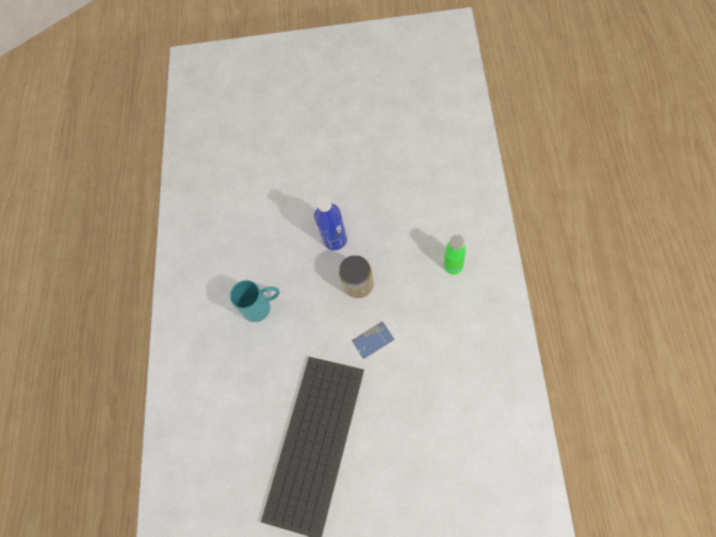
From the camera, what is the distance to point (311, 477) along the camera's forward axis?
1.23 m

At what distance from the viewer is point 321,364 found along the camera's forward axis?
132.4 cm

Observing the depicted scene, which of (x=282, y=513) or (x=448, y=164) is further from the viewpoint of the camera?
(x=448, y=164)

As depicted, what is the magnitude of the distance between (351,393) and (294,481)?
215 mm

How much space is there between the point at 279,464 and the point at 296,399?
0.459 ft

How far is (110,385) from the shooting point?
2.29 m

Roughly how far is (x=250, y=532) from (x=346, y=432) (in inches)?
11.05

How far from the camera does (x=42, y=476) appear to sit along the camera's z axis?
2181 mm

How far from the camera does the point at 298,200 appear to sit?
59.51 inches

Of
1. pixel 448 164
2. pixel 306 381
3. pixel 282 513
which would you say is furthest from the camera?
pixel 448 164

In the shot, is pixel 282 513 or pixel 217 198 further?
pixel 217 198

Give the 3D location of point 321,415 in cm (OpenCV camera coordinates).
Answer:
(-8.0, 31.8, 128.4)

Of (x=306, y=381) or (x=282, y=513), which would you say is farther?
(x=306, y=381)

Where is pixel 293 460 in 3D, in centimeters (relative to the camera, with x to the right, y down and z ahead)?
(-13.6, 40.7, 125.0)

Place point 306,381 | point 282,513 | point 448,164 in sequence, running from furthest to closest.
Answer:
1. point 448,164
2. point 306,381
3. point 282,513

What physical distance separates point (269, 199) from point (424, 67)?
571 millimetres

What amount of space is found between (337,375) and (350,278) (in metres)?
0.22

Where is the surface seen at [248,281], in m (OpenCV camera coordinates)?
(-0.247, 0.030, 1.334)

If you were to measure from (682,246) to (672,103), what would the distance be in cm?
67.1

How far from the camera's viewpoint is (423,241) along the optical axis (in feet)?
4.70

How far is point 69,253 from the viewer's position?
253.7cm

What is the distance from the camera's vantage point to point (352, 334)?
1362 mm

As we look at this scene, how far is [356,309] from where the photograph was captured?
4.540 feet
